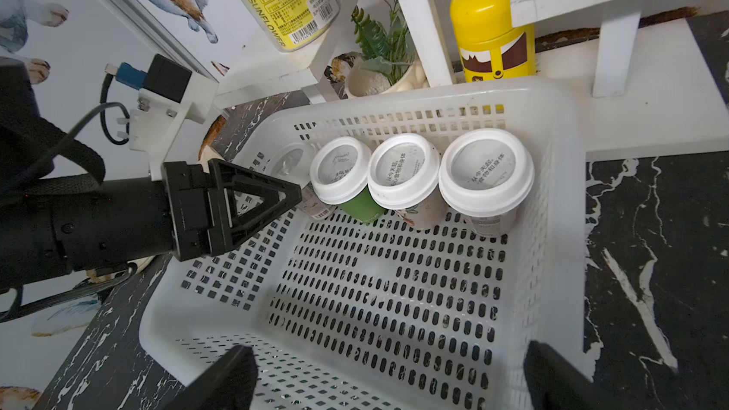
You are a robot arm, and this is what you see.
In a NumPy image array indexed as img[row, col] with row 0 at the top, is the row index of the yogurt cup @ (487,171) smaller than that of the potted plant?
no
A graduated filter darkens the photo progressively toward its top edge. Which of the yogurt cup or the potted plant gets darkened more?
the potted plant
